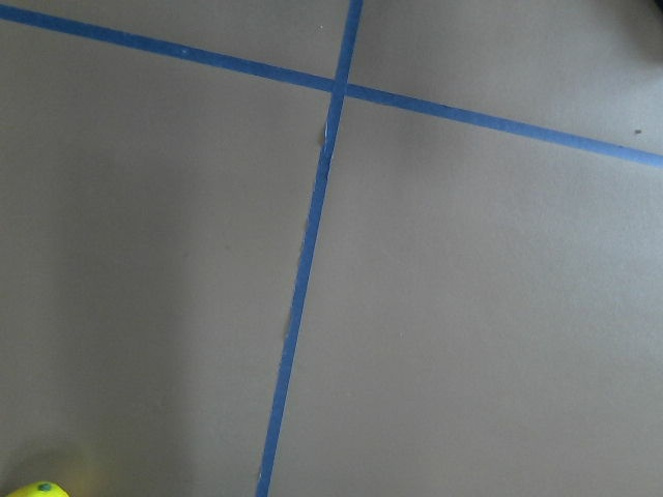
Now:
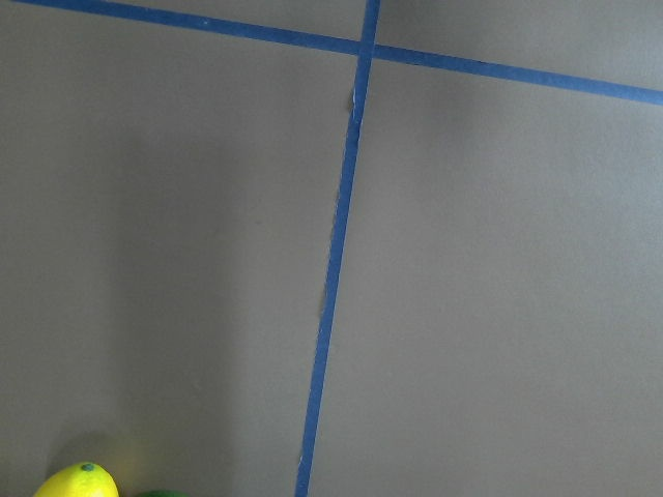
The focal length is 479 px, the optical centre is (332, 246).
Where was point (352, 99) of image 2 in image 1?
[324, 134]
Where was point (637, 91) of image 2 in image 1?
[584, 141]
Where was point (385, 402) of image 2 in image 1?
[343, 422]
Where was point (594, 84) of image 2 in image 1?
[546, 132]
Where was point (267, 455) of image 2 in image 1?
[227, 472]
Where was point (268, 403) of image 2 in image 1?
[230, 422]
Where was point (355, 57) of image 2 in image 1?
[329, 94]
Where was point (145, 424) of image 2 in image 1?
[105, 442]
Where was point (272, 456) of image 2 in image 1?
[232, 473]
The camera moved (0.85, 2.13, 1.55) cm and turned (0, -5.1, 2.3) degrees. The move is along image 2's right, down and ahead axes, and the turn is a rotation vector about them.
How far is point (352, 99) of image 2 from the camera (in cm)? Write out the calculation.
In image 1: (324, 134)
Lens distortion: small
Without the rotation = (324, 134) rotated by (0, 5.1, -2.3) degrees = (362, 133)
Parallax in y = 133 - 99 = 34 px
Pixels from centre = 133 - 246 = -113 px
Depth = (focal length · move down - pixels from centre · move ahead) / parallax = (479 · 2.13 - (-113) · 1.55) / 34 = (1020.27 - (-175.15)) / 34 = 1195.42 / 34 = 35.2 cm
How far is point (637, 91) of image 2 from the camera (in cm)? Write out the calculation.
In image 1: (584, 141)
Lens distortion: small
Without the rotation = (584, 141) rotated by (0, 5.1, -2.3) degrees = (636, 124)
Parallax in y = 124 - 91 = 33 px
Pixels from centre = 124 - 246 = -122 px
Depth = (focal length · move down - pixels from centre · move ahead) / parallax = (479 · 2.13 - (-122) · 1.55) / 33 = (1020.27 - (-189.1)) / 33 = 1209.37 / 33 = 36.6 cm
